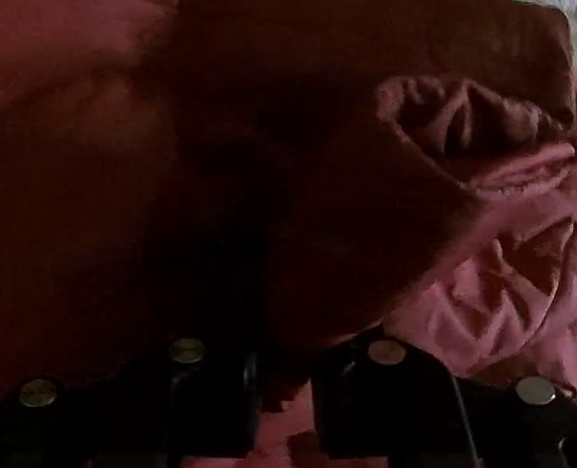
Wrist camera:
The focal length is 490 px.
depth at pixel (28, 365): 4.6 inches.
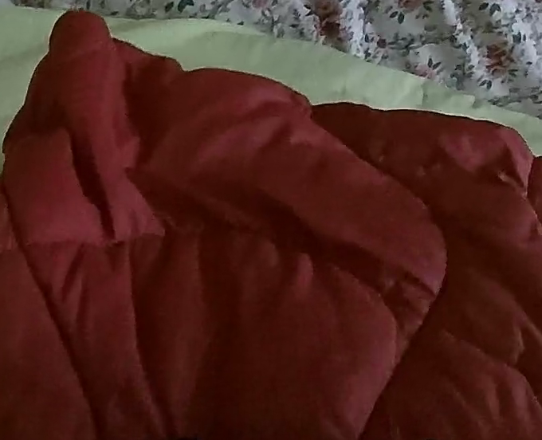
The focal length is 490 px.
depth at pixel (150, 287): 5.7 inches.
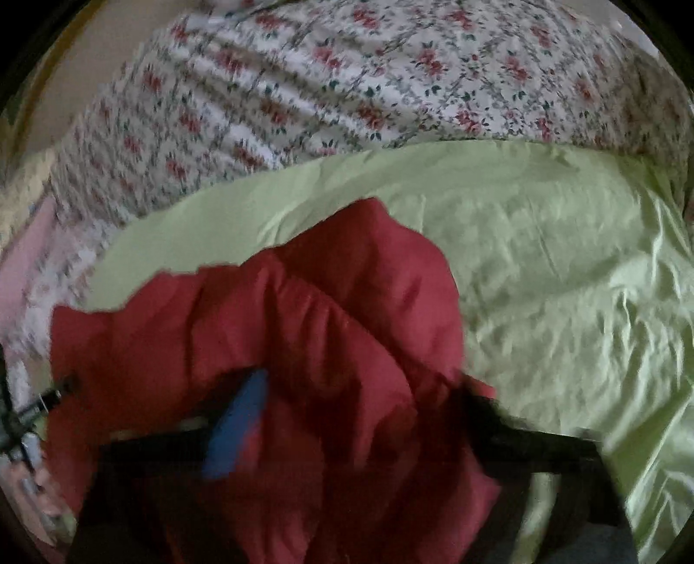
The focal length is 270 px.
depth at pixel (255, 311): 4.4 inches.
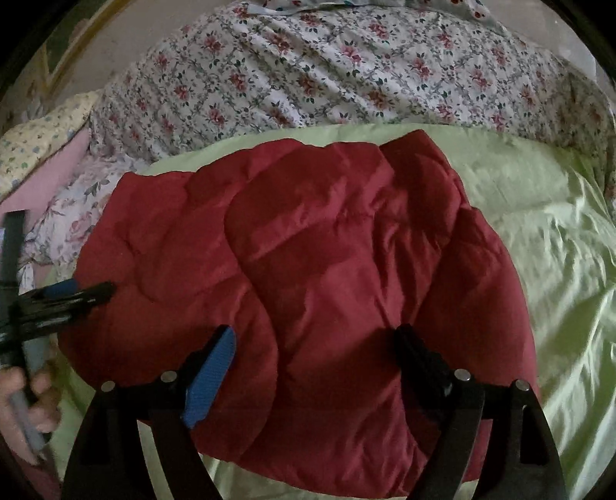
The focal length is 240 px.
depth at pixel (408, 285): 4.8 inches.
